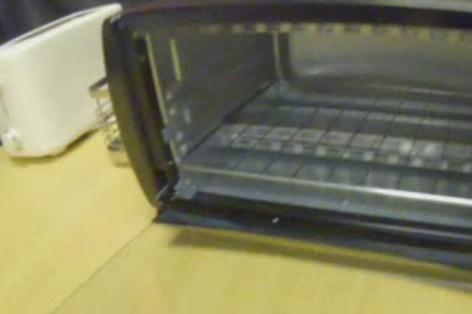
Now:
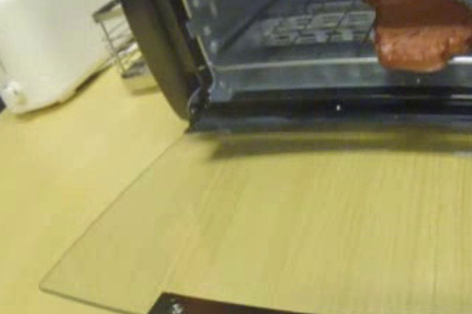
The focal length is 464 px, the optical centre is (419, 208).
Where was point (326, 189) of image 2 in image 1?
[254, 287]
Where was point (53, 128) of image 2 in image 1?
[44, 178]
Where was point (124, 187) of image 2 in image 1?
[100, 254]
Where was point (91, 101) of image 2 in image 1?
[79, 160]
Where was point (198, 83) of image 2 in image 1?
[167, 180]
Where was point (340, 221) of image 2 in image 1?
out of view
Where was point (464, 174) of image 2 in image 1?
[363, 288]
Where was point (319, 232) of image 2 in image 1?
out of view
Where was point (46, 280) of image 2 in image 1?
out of view
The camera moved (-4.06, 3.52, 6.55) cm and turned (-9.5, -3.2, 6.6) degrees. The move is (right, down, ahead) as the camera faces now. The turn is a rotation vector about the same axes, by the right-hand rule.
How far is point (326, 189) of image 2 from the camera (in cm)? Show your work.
Match in image 1: (254, 287)
Lens distortion: too large to triangulate
Depth by eye ≈ 24.7 cm
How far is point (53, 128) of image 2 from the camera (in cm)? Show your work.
Match in image 1: (44, 178)
Lens distortion: too large to triangulate
Depth by eye ≈ 34.5 cm
